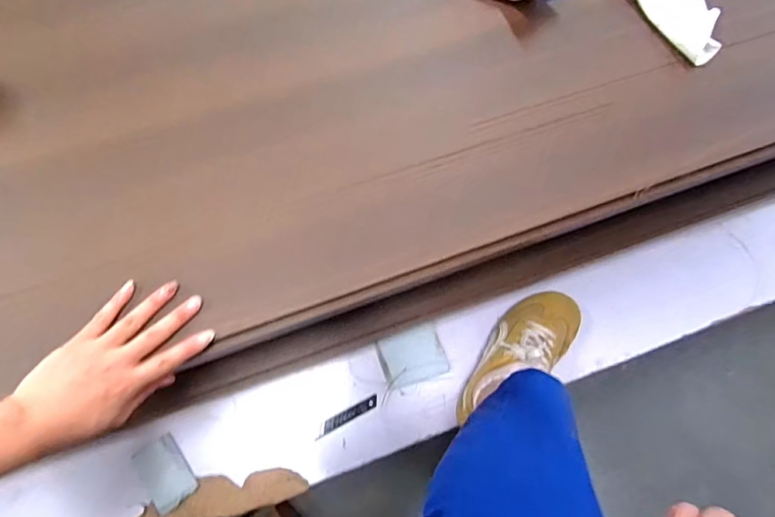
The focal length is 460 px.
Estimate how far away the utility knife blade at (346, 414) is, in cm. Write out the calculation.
Endpoints: (320, 431), (377, 399)
Physical size: about 9.3 cm
Apparent size = sqrt((377 - 320)^2 + (431 - 399)^2) = 65 px
Distance = focal length * physical size / apparent size = 460 * 9.3 / 65 = 65.8 cm
